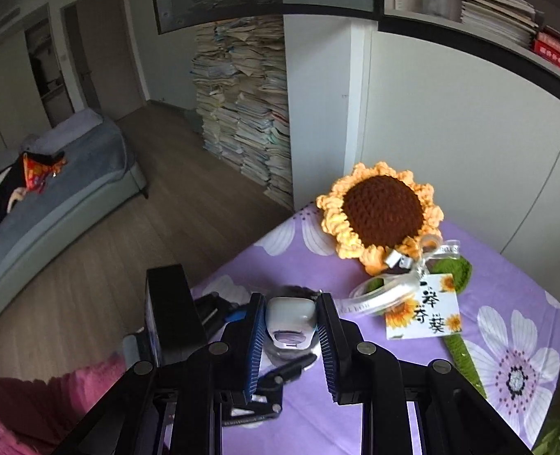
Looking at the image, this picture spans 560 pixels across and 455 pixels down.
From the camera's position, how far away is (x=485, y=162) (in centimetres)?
44.2

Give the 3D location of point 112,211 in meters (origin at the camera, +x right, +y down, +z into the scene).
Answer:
(-1.076, -0.112, 1.364)

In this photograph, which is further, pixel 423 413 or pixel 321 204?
pixel 321 204

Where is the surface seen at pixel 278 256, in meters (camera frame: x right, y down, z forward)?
(-0.002, 0.046, 0.398)

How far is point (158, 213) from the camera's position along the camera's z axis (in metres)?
1.30

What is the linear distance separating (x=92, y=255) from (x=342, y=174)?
4.378 feet

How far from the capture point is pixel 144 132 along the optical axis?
2230mm

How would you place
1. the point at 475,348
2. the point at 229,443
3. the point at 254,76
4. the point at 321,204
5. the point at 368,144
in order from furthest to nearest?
the point at 254,76 > the point at 368,144 > the point at 321,204 > the point at 475,348 > the point at 229,443

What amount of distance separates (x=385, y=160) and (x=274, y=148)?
561 millimetres

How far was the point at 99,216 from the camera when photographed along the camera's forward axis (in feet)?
4.00

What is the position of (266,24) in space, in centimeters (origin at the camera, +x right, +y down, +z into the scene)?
(-5.8, -73.3, 69.8)

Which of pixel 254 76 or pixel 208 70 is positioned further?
pixel 208 70

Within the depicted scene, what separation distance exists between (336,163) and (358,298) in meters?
0.56

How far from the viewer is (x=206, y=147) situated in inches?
65.93

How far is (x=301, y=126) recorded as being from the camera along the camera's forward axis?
0.78m

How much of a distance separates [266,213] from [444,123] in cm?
89.4

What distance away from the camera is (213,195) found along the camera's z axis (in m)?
1.36

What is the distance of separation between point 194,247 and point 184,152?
0.98 m

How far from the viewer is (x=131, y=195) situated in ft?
4.27

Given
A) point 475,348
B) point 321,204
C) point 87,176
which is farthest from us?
point 87,176

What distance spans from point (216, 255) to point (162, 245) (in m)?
0.30

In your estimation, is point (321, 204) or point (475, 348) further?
point (321, 204)

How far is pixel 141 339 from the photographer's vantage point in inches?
7.39
